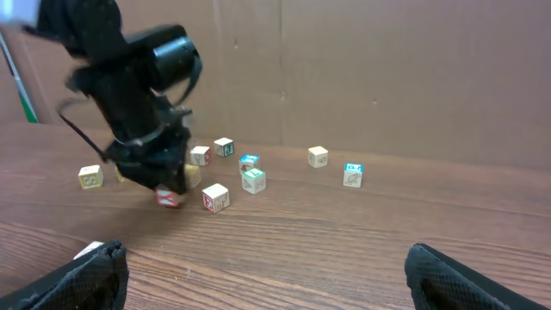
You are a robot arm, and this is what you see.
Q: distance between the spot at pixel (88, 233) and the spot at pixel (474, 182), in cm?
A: 62.2
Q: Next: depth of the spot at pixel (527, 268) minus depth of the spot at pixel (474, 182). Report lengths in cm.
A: -16.9
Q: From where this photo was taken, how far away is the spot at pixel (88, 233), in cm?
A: 38.6
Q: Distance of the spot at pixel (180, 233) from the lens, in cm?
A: 38.1
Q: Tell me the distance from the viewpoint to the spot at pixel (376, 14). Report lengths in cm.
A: 49.1
